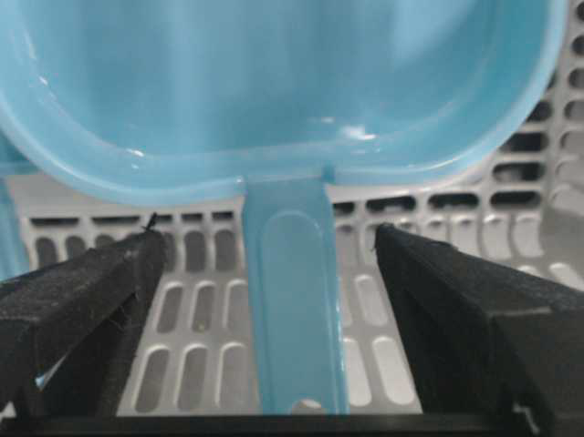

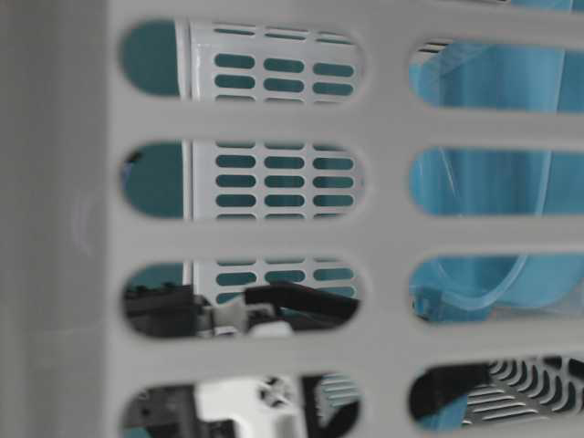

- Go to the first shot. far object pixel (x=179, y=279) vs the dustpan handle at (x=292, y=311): Pixel (x=179, y=279)
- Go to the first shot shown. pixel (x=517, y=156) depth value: 26 centimeters
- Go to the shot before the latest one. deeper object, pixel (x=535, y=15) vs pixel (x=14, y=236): Pixel (x=14, y=236)
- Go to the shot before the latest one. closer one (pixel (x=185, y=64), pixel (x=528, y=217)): Pixel (x=185, y=64)
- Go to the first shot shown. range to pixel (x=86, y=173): 15 centimeters
